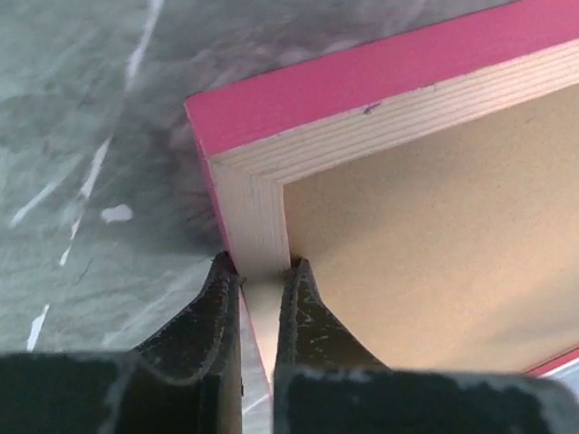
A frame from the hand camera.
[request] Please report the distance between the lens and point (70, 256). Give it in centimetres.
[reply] 12.8 cm, roughly.
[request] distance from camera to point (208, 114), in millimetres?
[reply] The camera is 104 mm from point (208, 114).
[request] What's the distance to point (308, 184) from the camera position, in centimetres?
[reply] Close to 12.5 cm.
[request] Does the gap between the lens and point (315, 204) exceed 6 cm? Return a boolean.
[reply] True
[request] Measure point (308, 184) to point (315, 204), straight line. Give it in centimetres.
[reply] Estimated: 0.9 cm.
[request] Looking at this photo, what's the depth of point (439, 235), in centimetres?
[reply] Roughly 17.1 cm from the viewpoint.
